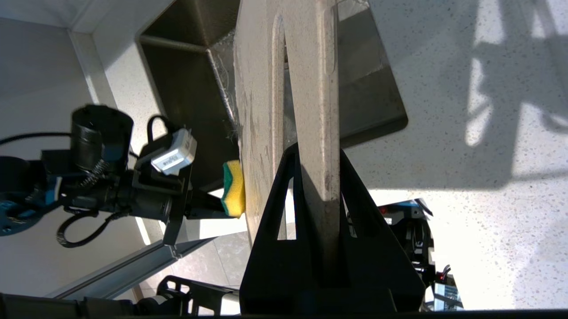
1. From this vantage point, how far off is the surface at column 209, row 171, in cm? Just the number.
75
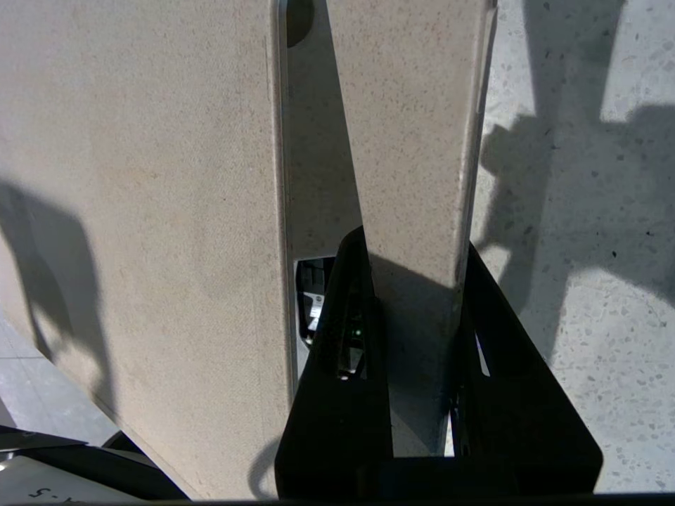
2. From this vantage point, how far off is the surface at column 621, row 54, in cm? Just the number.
16
